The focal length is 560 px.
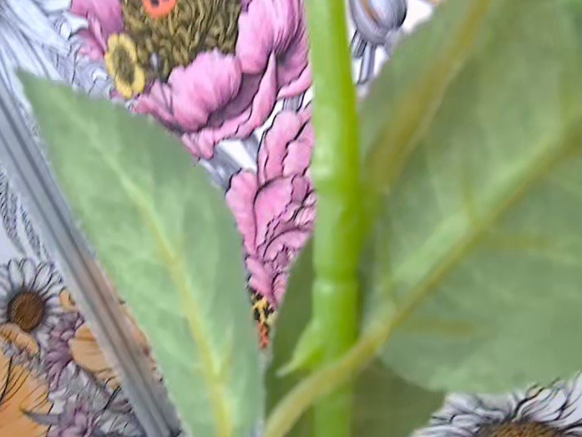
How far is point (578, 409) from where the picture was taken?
0.49 metres

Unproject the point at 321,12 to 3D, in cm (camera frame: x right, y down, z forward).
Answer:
(0.4, -2.1, 6.5)

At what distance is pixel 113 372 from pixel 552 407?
26.29 inches

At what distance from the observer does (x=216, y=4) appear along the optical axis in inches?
20.87

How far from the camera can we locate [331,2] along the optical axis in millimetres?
65

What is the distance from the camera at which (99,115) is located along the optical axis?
0.255 feet

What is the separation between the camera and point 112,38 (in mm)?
624

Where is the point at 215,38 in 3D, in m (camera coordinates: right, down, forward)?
(-0.067, -0.149, 0.547)

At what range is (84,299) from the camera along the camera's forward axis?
33.73 inches

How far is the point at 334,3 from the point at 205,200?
0.092ft

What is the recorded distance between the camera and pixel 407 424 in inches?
3.19

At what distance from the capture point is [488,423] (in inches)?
21.97

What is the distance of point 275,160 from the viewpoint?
0.57m

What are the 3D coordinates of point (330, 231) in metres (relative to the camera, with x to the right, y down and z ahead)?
(0.005, 0.002, 0.072)
